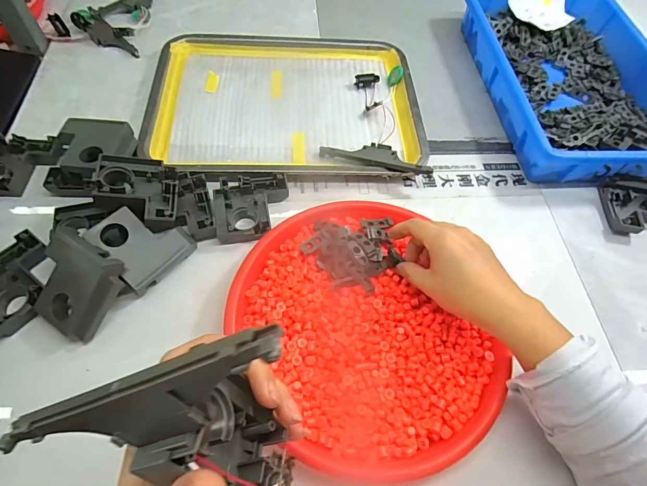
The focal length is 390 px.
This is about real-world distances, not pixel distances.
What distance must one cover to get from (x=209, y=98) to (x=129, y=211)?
0.222m

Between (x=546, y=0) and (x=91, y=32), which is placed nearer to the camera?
(x=91, y=32)

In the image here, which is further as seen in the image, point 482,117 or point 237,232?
point 482,117

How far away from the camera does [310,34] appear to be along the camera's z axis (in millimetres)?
627

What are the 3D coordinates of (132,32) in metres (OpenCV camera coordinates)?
(-0.286, -0.314, 0.577)

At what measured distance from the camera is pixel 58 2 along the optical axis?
1.951 feet

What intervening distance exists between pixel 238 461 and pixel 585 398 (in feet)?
0.788

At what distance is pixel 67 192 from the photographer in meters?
0.434

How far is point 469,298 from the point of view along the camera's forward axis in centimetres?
31.4

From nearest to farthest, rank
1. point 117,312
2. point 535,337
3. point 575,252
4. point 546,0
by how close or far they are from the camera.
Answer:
point 535,337, point 117,312, point 575,252, point 546,0

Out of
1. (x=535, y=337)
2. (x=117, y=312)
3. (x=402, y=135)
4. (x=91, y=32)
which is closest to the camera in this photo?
(x=535, y=337)

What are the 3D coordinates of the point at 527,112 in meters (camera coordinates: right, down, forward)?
(0.249, -0.159, 0.471)

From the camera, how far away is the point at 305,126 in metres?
0.511

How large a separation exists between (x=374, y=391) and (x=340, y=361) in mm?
38

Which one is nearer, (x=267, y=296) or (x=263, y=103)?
(x=267, y=296)

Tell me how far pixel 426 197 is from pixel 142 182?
1.069 feet

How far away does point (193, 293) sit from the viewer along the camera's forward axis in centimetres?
38.5

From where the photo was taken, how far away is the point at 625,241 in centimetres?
45.7

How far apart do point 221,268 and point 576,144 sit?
47.4cm

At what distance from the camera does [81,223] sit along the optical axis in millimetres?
392

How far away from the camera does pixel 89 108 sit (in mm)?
509

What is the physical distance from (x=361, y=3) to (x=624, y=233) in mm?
550

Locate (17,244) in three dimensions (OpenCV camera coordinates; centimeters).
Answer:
(-30.2, 0.2, 38.2)
